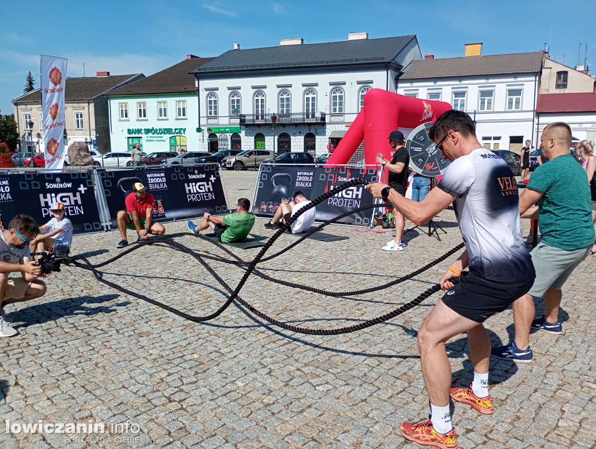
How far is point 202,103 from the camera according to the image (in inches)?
1978

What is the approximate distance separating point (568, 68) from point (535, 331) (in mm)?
57941

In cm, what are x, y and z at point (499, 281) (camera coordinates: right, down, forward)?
(124, 35, 289)

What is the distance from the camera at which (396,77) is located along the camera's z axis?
4503 cm

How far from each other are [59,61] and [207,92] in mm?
36964

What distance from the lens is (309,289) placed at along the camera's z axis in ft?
19.4

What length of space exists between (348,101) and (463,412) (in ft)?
144

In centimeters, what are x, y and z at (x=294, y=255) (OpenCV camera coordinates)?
(-7, 58, 872)

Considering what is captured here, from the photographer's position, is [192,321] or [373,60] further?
[373,60]

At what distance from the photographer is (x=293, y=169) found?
12953 mm

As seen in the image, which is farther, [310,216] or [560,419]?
[310,216]

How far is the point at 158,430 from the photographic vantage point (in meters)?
3.26

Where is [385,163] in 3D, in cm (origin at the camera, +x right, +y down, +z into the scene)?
(126, -88, 680)

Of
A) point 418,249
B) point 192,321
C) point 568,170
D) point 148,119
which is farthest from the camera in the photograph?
point 148,119

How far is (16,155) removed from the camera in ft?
137

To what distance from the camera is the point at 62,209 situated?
25.3ft

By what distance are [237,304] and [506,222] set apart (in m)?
3.82

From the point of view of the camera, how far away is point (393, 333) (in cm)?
500

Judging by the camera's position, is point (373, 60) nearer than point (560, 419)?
No

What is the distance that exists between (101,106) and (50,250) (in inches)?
2198

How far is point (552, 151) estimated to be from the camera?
175 inches

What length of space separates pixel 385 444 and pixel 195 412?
139 centimetres

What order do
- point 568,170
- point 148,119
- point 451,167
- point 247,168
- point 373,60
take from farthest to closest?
point 148,119 > point 373,60 > point 247,168 > point 568,170 > point 451,167
